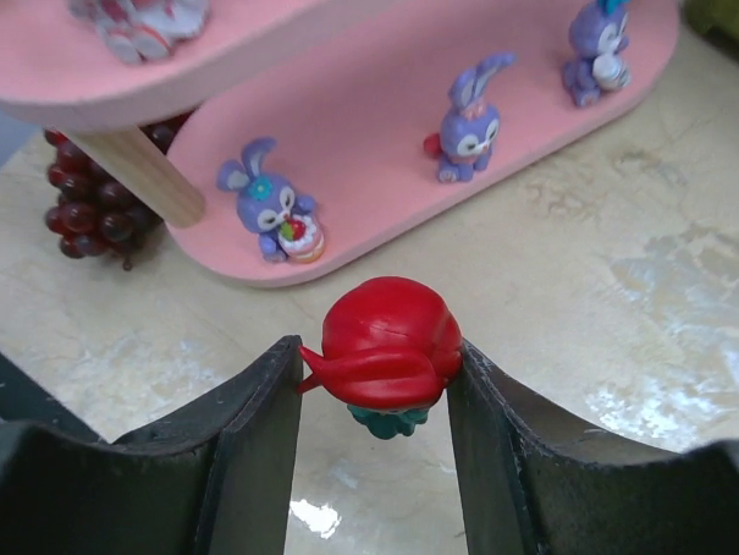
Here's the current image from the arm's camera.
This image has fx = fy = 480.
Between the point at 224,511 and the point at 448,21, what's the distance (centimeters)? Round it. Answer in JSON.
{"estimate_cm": 38}
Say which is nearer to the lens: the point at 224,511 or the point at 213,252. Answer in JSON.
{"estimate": "point at 224,511"}
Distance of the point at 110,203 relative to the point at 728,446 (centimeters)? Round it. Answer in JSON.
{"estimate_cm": 37}
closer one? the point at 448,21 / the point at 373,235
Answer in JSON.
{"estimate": "point at 373,235"}
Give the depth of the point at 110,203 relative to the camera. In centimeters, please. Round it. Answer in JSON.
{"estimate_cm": 33}
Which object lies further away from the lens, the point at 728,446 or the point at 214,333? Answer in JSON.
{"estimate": "point at 214,333"}
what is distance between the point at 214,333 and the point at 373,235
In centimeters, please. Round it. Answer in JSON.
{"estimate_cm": 13}
